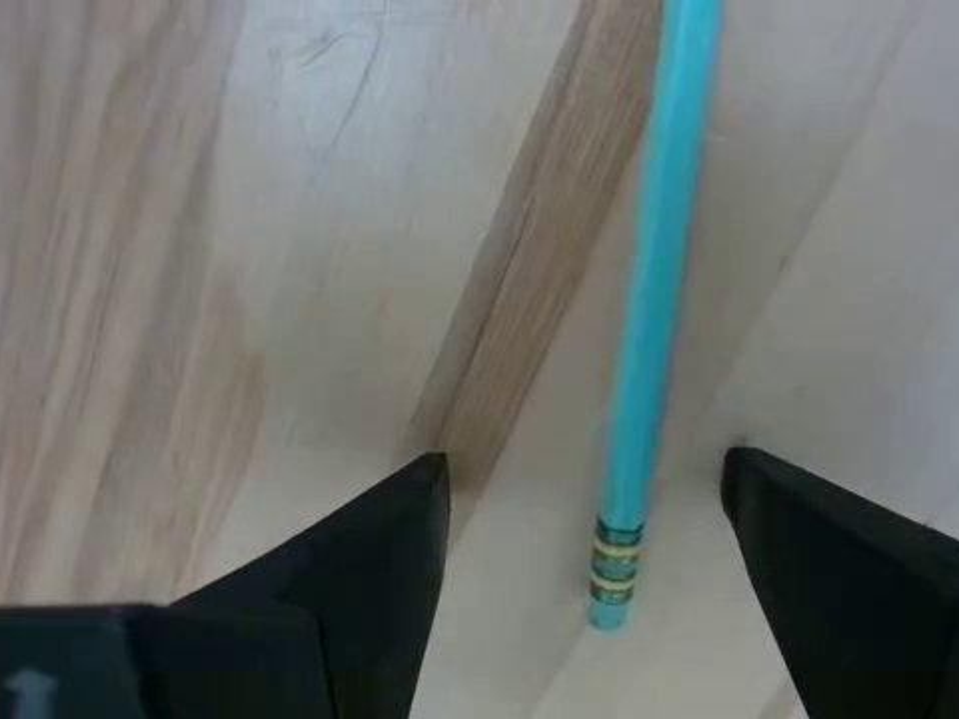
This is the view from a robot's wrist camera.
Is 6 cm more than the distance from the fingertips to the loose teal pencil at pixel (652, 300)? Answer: yes
